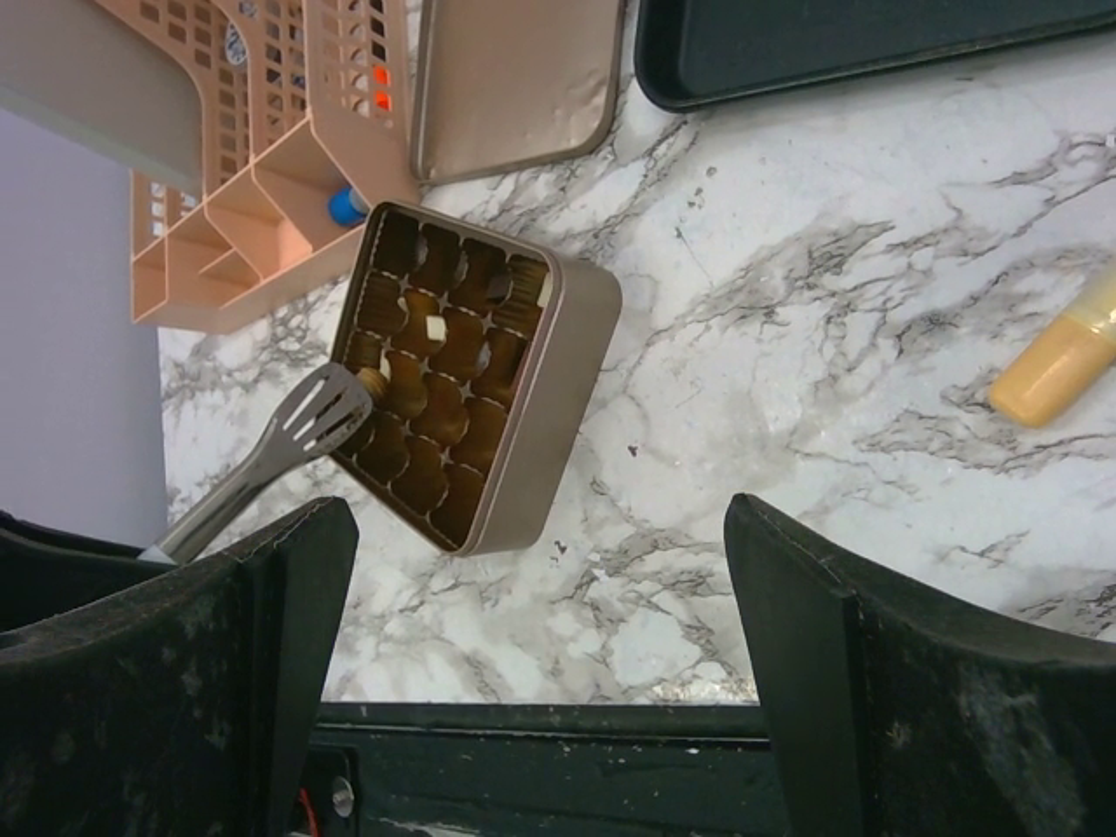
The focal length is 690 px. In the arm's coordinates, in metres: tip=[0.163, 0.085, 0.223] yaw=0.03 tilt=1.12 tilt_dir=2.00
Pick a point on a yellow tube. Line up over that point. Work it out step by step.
Yellow tube: at (1071, 353)
Spot straight below the gripper: (852, 499)
Gap right in the picture ≈ 0.088 m
Gap up in the picture ≈ 0.052 m
Picture right, in the arm's axes = (cos(yaw), sin(yaw)) = (cos(0.03), sin(0.03)) = (1.000, 0.030)
Picture up, in the arm's axes = (-sin(yaw), cos(yaw)) = (-0.030, 1.000)
Move = gap right × picture right + gap up × picture up = 0.088 × (1.000, 0.030) + 0.052 × (-0.030, 1.000) = (0.086, 0.055) m
Goal = tip + move = (0.163, 0.085) + (0.086, 0.055) = (0.249, 0.140) m
Length of the move = √(0.086² + 0.055²) = 0.102 m
Lined up already (within 0.02 m)? 0.102 ≥ 0.02, so no
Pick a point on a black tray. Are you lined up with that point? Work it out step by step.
Black tray: at (703, 51)
Spot straight below the gripper: (852, 499)
Gap right in the picture ≈ -0.059 m
Gap up in the picture ≈ 0.242 m
Picture right, in the arm's axes = (cos(yaw), sin(yaw)) = (cos(0.03), sin(0.03)) = (1.000, 0.030)
Picture up, in the arm's axes = (-sin(yaw), cos(yaw)) = (-0.030, 1.000)
Move = gap right × picture right + gap up × picture up = -0.059 × (1.000, 0.030) + 0.242 × (-0.030, 1.000) = (-0.066, 0.240) m
Goal = tip + move = (0.163, 0.085) + (-0.066, 0.240) = (0.097, 0.325) m
Length of the move = √((-0.066)² + 0.240²) = 0.249 m
Lined up (within 0.02 m)? 0.249 ≥ 0.02, so no
